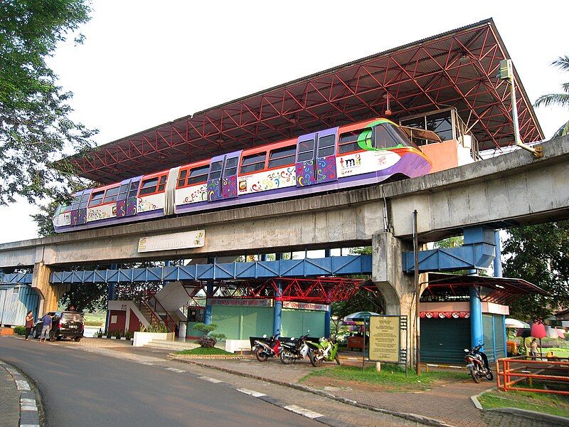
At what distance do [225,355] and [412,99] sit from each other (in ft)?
51.1

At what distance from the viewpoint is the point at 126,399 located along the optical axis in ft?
29.3

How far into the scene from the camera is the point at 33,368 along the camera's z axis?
42.6 ft

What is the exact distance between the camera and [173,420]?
7.39 meters

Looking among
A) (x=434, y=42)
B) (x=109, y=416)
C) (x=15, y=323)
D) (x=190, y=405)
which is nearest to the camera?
(x=109, y=416)

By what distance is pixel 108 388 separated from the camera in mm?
10133

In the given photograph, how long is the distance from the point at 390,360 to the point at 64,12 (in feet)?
44.0

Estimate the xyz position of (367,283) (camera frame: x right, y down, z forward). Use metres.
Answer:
(2.96, 2.50, 16.14)

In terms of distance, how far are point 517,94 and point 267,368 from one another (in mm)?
17108

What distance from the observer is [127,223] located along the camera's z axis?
1021 inches

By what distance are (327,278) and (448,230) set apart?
10115 mm

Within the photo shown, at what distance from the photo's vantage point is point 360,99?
2320cm

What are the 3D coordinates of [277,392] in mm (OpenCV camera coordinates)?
(-185, 4436, 11195)

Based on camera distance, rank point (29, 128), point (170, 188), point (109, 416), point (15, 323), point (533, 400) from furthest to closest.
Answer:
point (15, 323) > point (170, 188) > point (29, 128) > point (533, 400) > point (109, 416)

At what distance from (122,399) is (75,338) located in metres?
18.3

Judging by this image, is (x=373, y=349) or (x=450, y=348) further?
(x=450, y=348)

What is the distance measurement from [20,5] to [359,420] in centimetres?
1204

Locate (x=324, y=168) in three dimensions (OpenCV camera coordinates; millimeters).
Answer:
(1513, -1701, 17000)

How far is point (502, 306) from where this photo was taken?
69.8 ft

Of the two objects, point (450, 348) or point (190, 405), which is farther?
point (450, 348)

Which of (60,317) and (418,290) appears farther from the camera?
(60,317)

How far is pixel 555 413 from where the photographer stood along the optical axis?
28.8 feet

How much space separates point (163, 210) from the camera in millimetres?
23250
